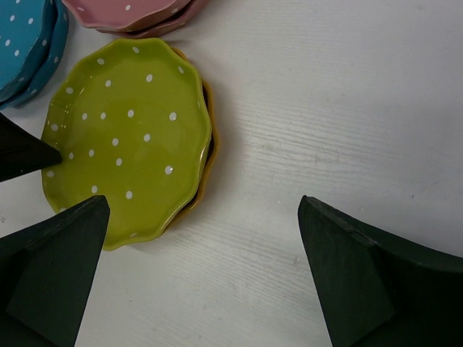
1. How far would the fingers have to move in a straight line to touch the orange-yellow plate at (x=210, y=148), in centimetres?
13.1 centimetres.
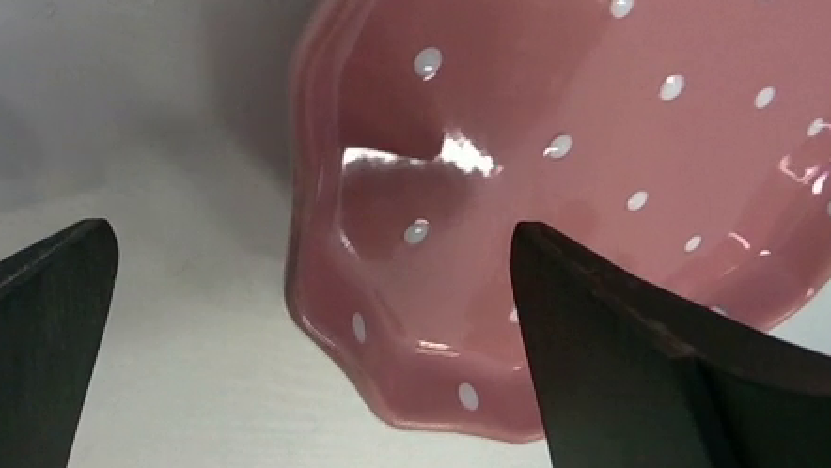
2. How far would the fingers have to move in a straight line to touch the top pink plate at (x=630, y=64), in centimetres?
8.0 centimetres.
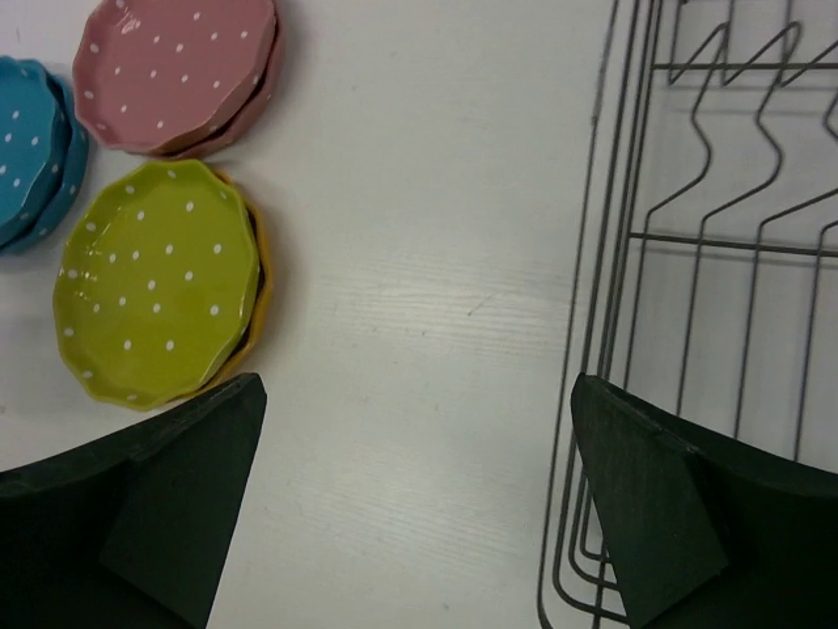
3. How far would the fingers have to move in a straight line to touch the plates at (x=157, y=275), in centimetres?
32.8 centimetres.
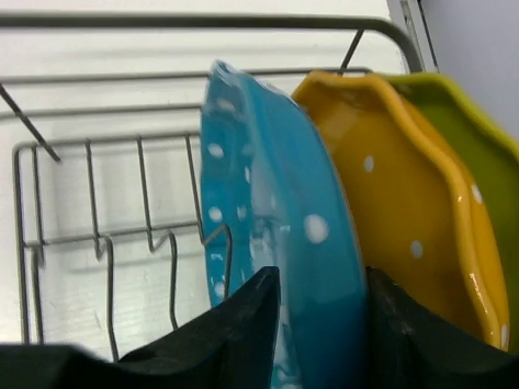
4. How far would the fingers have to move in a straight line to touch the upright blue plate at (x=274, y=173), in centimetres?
4.5 centimetres.
